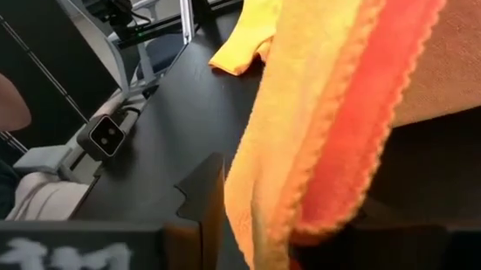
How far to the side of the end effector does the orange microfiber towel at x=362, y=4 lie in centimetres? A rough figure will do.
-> right: 2cm
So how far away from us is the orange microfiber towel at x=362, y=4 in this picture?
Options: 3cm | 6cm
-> 6cm
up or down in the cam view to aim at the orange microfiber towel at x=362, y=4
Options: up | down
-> up
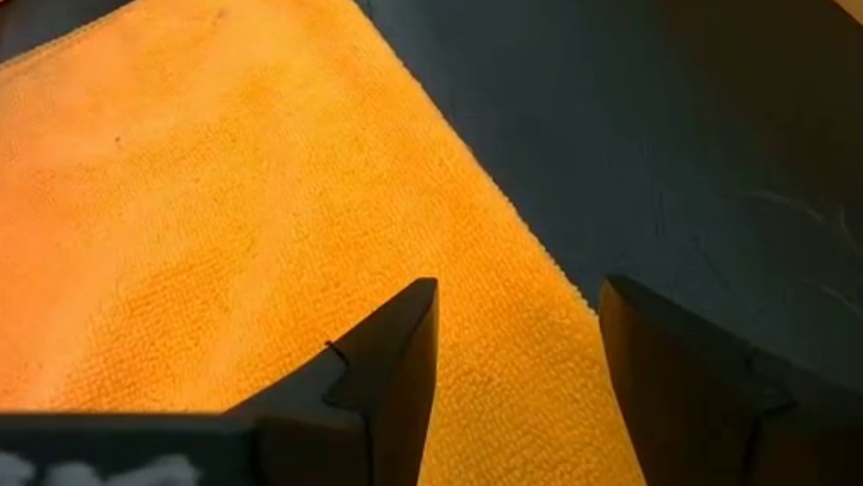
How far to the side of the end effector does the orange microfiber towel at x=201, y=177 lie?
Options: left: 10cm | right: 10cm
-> left: 10cm
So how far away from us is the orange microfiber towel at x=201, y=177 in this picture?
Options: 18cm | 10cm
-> 18cm
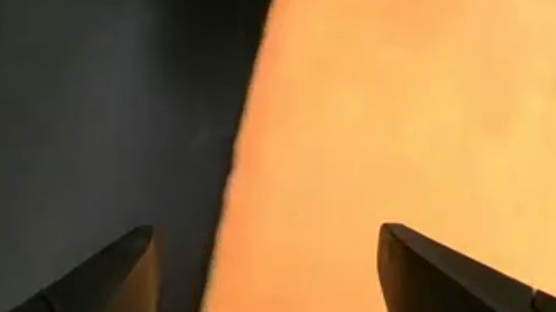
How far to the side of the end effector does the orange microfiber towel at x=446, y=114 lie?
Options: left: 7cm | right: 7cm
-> right: 7cm
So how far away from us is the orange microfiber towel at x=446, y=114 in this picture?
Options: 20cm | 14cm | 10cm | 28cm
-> 20cm
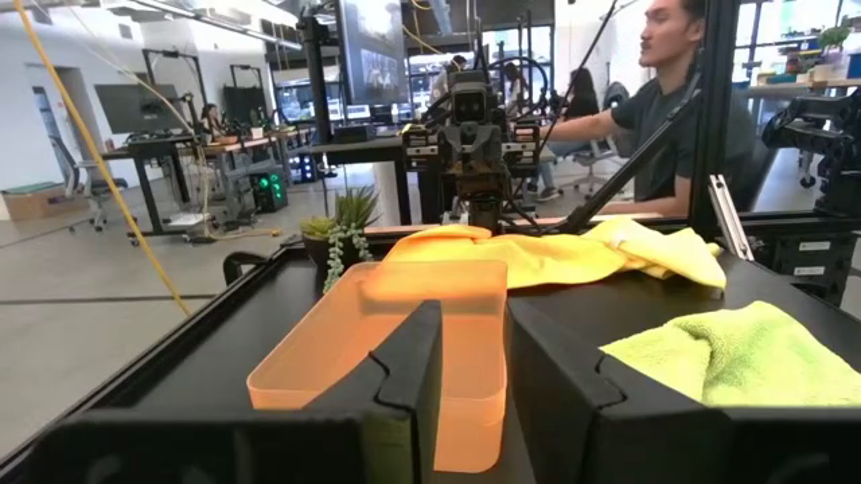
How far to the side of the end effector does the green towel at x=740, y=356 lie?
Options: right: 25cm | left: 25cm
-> right: 25cm
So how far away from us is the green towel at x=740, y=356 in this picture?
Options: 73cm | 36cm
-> 36cm
